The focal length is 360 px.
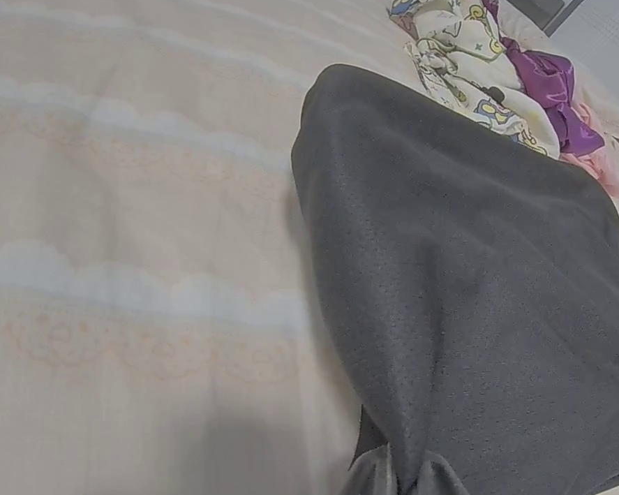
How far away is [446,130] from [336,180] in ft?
0.301

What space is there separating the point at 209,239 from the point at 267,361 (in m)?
0.048

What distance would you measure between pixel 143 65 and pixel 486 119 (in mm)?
252

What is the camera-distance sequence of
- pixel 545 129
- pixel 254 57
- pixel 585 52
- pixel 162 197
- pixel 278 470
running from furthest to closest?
pixel 585 52 → pixel 545 129 → pixel 254 57 → pixel 162 197 → pixel 278 470

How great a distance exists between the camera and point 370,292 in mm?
108

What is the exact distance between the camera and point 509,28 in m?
0.786

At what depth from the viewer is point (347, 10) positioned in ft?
1.171

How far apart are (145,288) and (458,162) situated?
0.160 meters

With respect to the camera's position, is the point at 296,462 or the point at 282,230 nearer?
the point at 296,462

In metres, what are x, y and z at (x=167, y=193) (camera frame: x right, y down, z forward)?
(-0.053, -0.020, 0.134)

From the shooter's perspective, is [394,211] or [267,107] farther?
[267,107]

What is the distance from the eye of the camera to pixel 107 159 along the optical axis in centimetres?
13.2

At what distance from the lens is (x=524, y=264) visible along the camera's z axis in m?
0.157

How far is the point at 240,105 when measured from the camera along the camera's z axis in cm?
18.1

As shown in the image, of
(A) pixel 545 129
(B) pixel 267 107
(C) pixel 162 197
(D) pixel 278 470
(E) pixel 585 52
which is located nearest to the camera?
(D) pixel 278 470

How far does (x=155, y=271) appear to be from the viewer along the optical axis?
11.5 cm

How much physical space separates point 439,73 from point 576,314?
0.295 meters

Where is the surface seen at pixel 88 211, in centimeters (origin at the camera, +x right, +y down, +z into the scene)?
(-7.4, -1.2, 11.6)

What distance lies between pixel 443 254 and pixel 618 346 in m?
0.138

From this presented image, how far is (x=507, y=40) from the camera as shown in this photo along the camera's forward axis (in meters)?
0.375

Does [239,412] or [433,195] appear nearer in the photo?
[239,412]

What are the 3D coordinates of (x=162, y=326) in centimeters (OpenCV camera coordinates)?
(-4.4, 2.2, 10.5)

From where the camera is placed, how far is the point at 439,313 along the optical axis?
12.3cm
